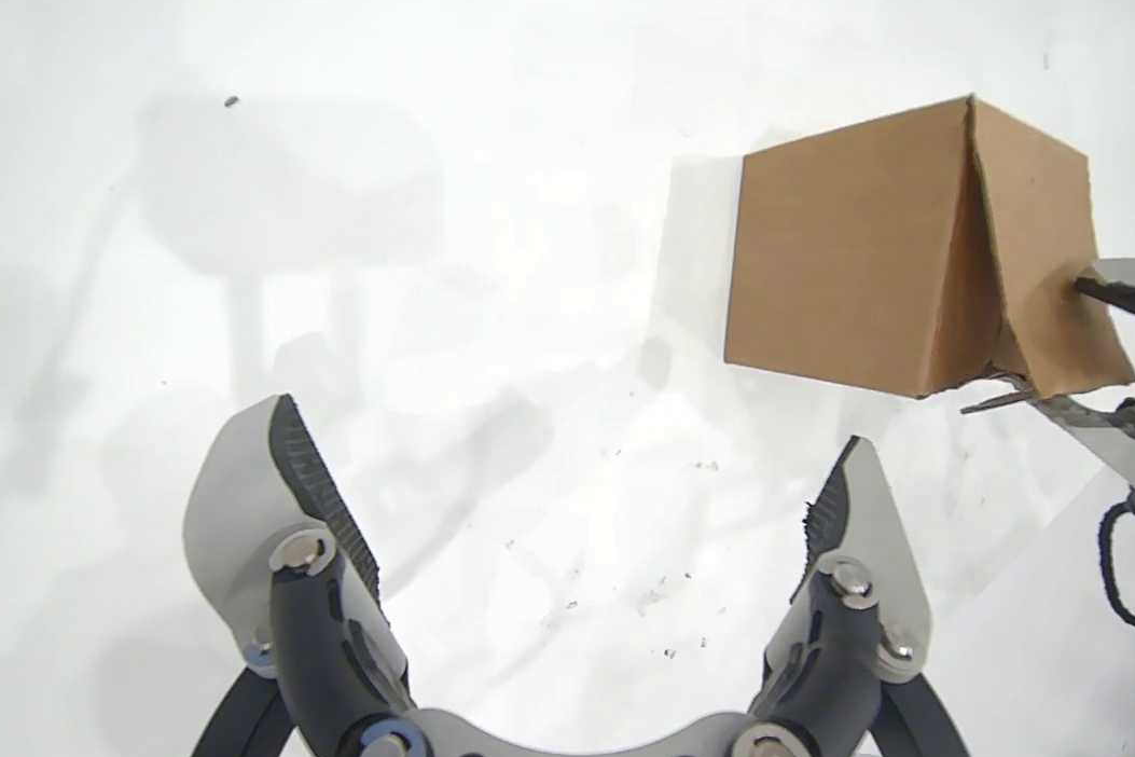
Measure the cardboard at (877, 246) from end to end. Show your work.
Physical size ~ 11.7 cm
Edges: (735, 246), (1095, 246)
Size in the image = 1095 - 735 = 360 px
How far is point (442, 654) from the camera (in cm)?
18.3
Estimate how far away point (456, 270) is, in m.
0.15
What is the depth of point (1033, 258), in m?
0.14
